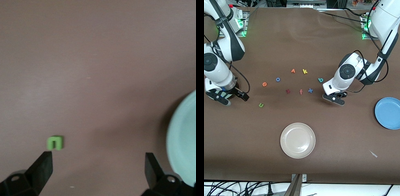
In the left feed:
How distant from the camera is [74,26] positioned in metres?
0.265

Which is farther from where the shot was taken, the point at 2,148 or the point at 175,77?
the point at 2,148

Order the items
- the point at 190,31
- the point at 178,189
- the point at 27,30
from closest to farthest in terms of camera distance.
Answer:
the point at 178,189 < the point at 190,31 < the point at 27,30

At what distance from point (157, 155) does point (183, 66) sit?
0.522 feet

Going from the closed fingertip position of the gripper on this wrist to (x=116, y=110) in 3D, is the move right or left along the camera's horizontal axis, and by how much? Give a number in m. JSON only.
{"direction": "right", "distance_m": 0.030}

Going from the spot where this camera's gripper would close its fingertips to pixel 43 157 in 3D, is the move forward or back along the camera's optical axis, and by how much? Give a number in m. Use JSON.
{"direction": "back", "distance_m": 0.026}

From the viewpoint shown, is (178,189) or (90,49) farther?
(90,49)

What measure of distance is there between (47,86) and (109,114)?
0.382 ft

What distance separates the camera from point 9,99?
284 mm

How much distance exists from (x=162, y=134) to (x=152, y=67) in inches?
4.59

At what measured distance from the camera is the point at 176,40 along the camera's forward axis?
25.1cm

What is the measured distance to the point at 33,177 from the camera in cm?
11.8

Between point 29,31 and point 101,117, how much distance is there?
0.189m

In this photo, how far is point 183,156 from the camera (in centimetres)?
25.4

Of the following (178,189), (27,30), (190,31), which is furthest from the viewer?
(27,30)

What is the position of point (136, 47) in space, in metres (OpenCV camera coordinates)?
(0.064, -0.083, 0.258)

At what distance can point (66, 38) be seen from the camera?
268 millimetres

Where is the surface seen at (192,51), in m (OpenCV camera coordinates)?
(0.158, -0.078, 0.250)

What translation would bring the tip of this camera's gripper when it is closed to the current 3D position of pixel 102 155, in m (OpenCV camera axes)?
(0.006, 0.039, 0.112)

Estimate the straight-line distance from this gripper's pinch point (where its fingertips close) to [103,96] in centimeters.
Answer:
12.2

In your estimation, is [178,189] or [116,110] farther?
[116,110]

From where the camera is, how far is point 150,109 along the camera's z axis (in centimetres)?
26.3

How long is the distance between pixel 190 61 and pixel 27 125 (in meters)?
0.299

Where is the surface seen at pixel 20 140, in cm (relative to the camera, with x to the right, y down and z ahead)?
(-13.6, 7.5, 28.8)

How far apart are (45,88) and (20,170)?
15.4 cm

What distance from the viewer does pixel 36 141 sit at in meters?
0.285

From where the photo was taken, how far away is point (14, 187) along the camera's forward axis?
0.334ft
